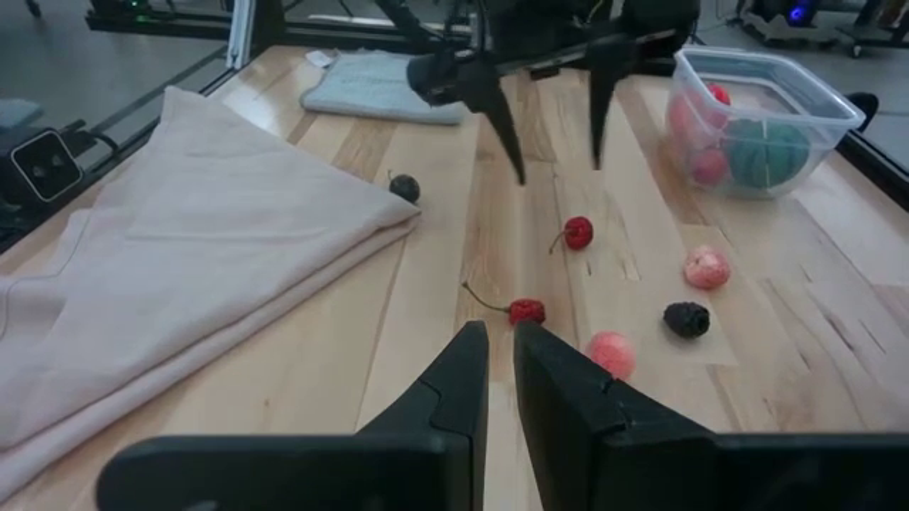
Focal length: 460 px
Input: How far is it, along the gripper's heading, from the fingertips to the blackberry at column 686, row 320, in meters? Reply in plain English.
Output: The forward distance from the fingertips along the tool axis to the blackberry at column 686, row 320 is 0.155 meters.
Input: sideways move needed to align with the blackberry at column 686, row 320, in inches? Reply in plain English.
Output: The lateral move that lines the hand up with the blackberry at column 686, row 320 is 5.1 inches to the right.
